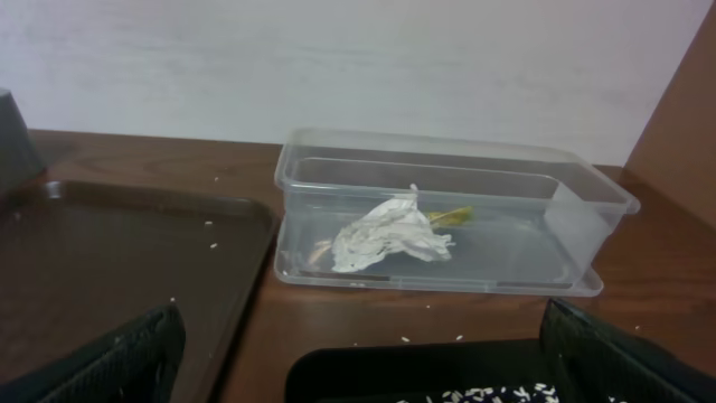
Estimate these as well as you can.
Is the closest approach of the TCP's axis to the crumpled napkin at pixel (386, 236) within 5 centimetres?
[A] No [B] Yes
A
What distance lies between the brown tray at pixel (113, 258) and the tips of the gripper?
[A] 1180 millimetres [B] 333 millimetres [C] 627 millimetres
B
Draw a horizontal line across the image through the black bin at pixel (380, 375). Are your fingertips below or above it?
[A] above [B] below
A
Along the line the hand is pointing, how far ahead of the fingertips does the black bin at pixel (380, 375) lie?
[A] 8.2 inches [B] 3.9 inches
B
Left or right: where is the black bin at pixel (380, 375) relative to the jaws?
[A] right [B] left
A
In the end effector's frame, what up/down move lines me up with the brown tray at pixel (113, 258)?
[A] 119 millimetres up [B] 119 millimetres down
B
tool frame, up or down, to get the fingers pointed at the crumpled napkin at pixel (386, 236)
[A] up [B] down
B
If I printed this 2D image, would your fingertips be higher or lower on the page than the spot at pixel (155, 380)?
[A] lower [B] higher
B
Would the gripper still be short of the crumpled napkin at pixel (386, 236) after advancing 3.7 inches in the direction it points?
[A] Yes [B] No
A
